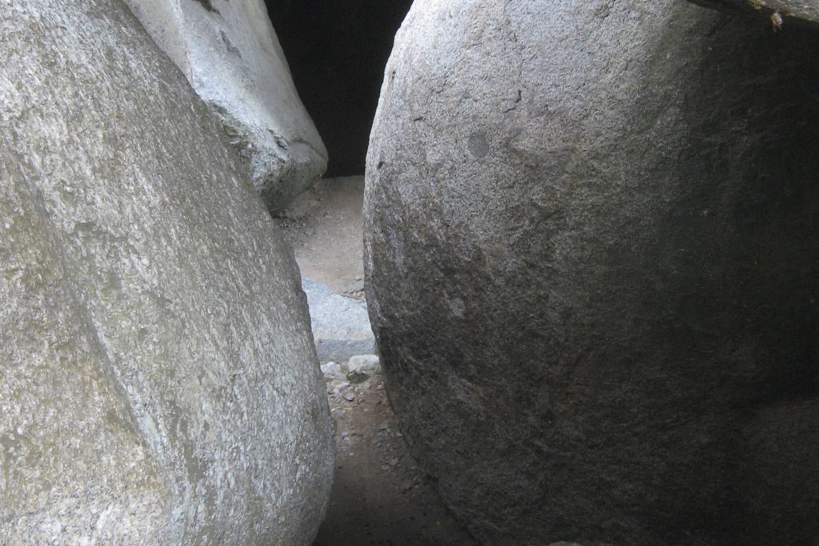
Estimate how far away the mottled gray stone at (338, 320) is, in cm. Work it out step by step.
Edge pixels: (307, 277), (326, 363)
Real span ≈ 27.3 cm
Span in pixels = √((326 − 307)² + (363 − 277)²) = 88 px
Focal length ≈ 1010 px
Depth = focal length × real span ÷ span in pixels = 1010 × 27.3 ÷ 88 = 313.3 cm
